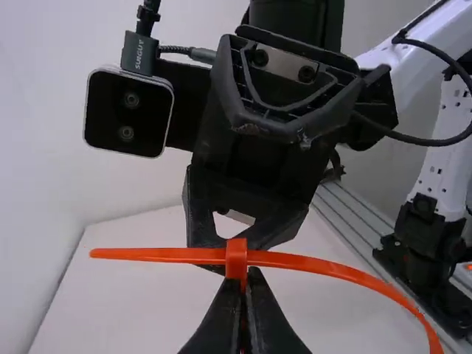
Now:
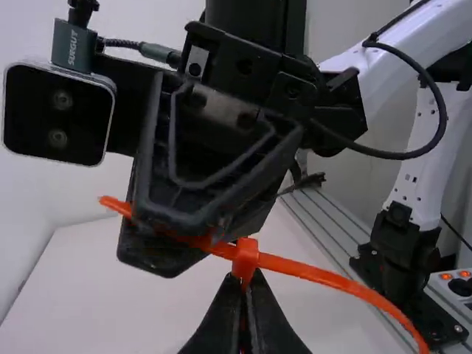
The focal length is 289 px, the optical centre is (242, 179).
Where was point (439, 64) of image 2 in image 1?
[466, 57]
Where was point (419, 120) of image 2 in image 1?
[443, 113]
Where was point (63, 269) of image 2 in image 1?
[97, 263]
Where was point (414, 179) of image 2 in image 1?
[439, 171]
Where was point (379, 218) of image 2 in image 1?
[403, 210]
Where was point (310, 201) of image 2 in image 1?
[330, 194]
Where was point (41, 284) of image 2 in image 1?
[78, 277]
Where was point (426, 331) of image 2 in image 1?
[452, 320]
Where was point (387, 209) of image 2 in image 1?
[411, 200]
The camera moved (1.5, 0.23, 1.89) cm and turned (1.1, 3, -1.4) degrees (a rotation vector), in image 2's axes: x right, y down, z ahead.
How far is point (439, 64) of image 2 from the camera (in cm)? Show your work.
Same point in image 1: (466, 57)
Lens distortion: small
Corrected for the turn = (466, 57) rotated by (-1.1, -3, 1.4) degrees = (444, 73)
Disparity in y = 73 - 64 = 9 px, too small to triangulate
Estimated depth ~ 35.5 cm
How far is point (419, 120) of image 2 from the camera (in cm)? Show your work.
Same point in image 1: (443, 113)
Lens distortion: small
Corrected for the turn = (443, 113) rotated by (-1.1, -3, 1.4) degrees = (422, 125)
Disparity in y = 125 - 120 = 5 px, too small to triangulate
Estimated depth ~ 38.3 cm
